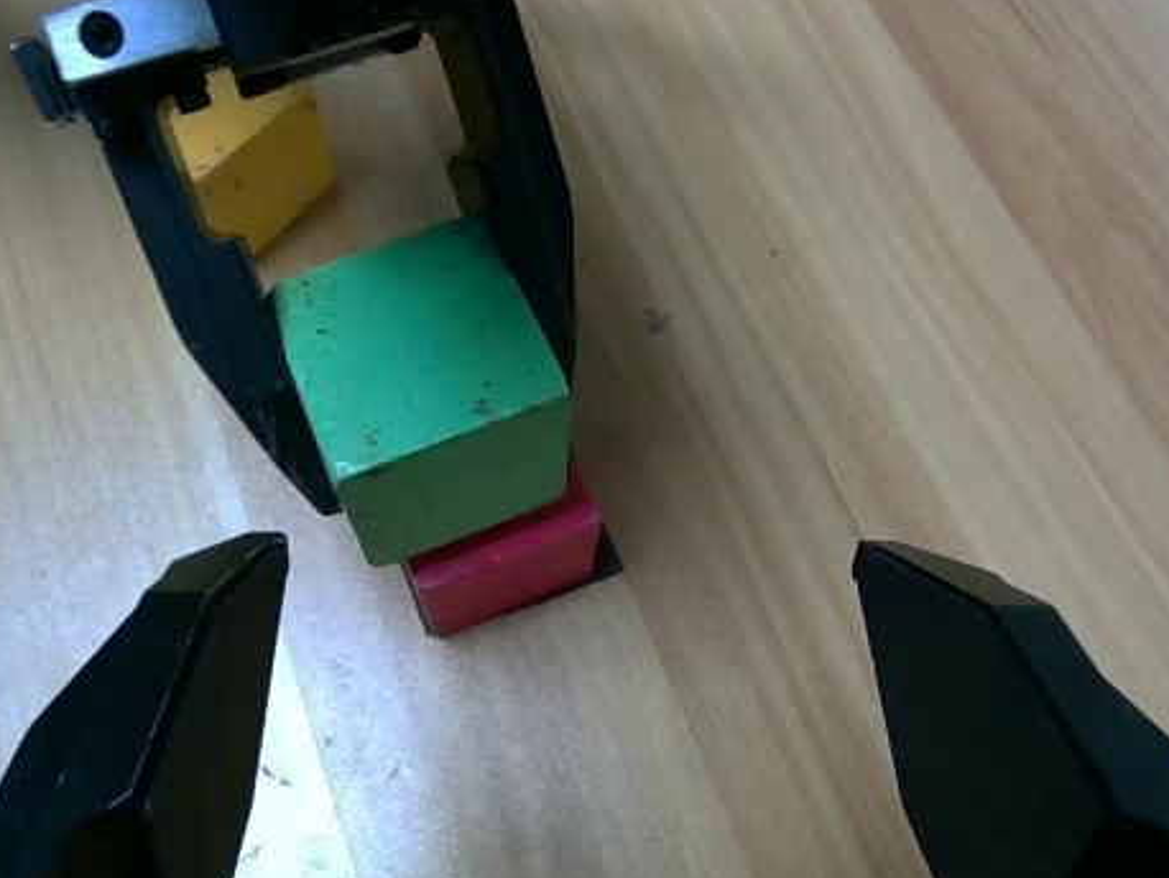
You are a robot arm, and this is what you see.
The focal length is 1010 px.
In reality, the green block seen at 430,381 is 0.04m wide.
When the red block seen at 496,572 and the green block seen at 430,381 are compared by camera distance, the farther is the red block.
